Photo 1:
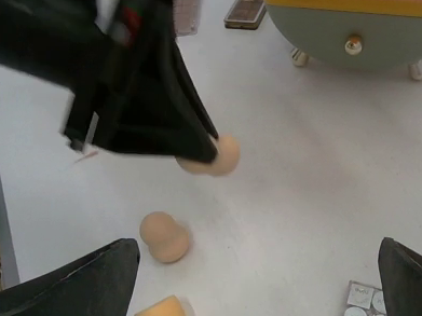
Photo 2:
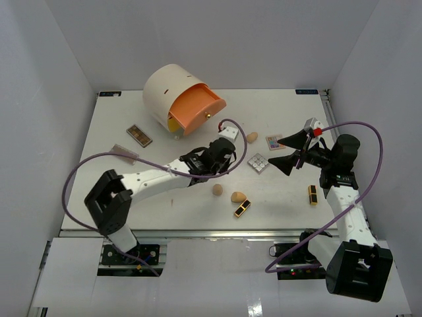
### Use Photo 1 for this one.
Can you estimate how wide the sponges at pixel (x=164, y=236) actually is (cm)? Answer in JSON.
{"result_cm": 5.3}

